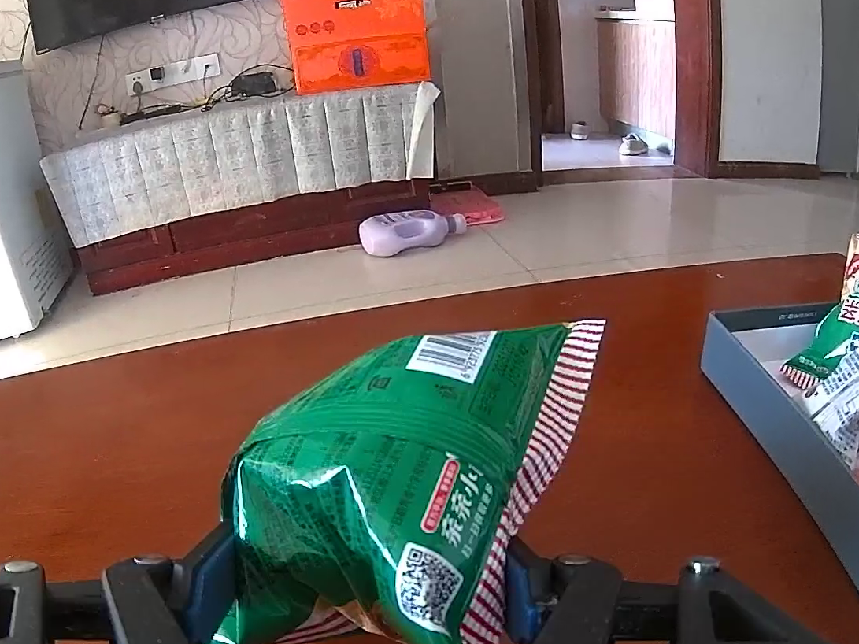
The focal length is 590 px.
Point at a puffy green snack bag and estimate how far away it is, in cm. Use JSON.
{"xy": [375, 502], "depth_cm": 10.4}
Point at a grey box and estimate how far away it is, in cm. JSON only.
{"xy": [821, 463], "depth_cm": 21.6}
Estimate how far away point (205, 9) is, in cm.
169.7
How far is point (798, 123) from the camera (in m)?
2.242
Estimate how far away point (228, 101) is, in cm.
176.7
